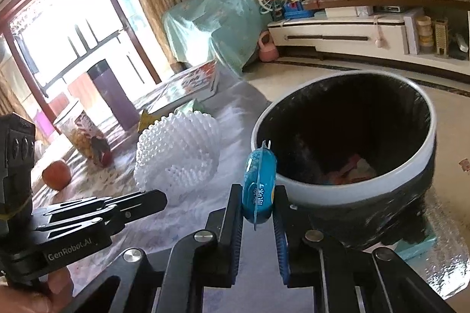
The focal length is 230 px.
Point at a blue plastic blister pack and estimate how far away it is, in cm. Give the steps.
Position in the image: (260, 185)
Edges: (244, 181), (275, 184)
Size in the image = √((275 − 244)² + (184 − 181)²) = 31 px
Real size ≈ 1.4 cm
Depth = focal length × real size / size in the image = 230 × 1.4 / 31 = 10.4 cm
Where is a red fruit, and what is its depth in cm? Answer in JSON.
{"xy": [56, 173], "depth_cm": 42.0}
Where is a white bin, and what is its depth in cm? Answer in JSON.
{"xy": [344, 197], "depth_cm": 15.3}
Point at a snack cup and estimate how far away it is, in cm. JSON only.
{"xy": [85, 137], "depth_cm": 46.4}
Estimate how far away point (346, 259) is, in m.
0.061
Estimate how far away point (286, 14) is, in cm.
154.6
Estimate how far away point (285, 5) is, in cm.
154.3
